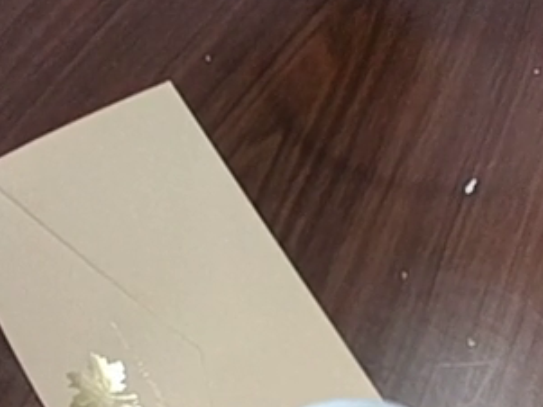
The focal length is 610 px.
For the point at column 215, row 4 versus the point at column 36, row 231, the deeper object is the point at column 215, row 4.
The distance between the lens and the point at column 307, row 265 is 244mm.
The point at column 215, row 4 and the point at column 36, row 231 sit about 142mm from each other.
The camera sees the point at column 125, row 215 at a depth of 236mm.
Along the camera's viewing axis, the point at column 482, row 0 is 340mm out.
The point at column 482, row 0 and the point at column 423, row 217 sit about 161mm from each other.
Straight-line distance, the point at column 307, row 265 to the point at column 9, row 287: 118mm.
